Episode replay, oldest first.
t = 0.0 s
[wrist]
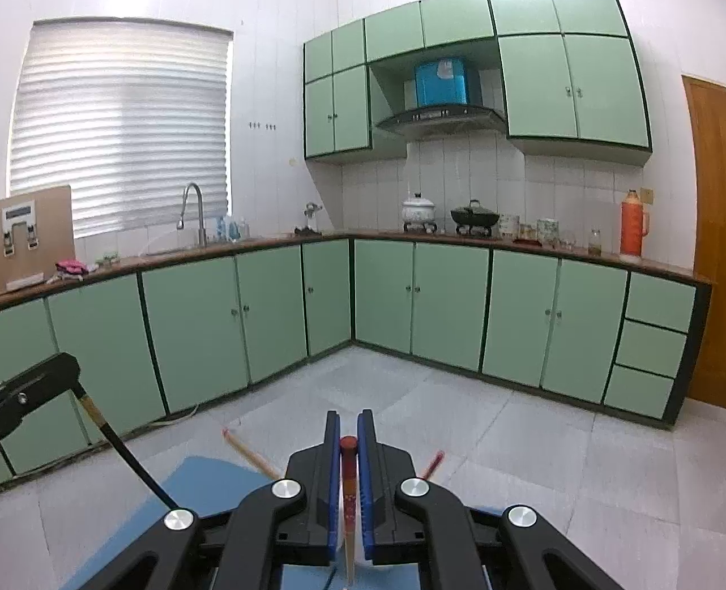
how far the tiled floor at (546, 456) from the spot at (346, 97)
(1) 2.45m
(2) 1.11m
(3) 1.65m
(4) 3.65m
1
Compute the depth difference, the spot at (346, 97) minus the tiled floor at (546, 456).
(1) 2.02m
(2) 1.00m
2
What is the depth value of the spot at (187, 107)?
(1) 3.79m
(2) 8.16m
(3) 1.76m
3
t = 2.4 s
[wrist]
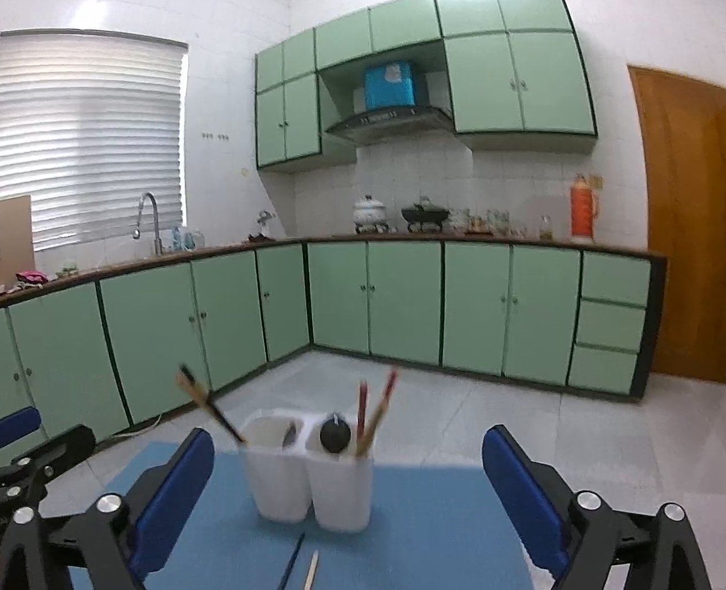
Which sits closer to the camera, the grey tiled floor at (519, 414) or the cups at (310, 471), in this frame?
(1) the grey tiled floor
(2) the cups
2
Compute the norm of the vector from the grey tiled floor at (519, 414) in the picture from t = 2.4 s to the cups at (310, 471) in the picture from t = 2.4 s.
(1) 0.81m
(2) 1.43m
2
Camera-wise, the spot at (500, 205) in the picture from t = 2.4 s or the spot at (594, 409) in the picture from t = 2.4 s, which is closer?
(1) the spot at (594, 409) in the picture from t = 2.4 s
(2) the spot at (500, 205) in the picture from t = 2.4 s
1
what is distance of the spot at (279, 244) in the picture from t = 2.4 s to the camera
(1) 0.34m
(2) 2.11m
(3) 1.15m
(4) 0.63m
2
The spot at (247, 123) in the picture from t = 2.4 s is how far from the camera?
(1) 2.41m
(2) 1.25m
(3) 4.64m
1
